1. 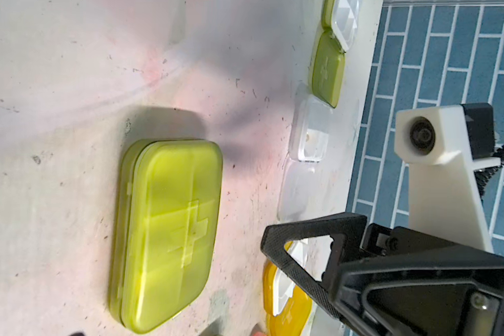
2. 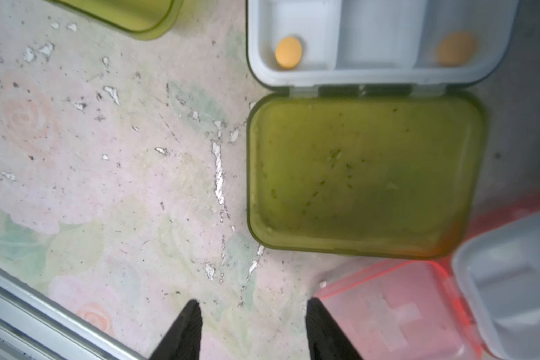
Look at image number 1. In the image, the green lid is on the left.
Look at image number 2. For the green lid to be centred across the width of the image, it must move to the left.
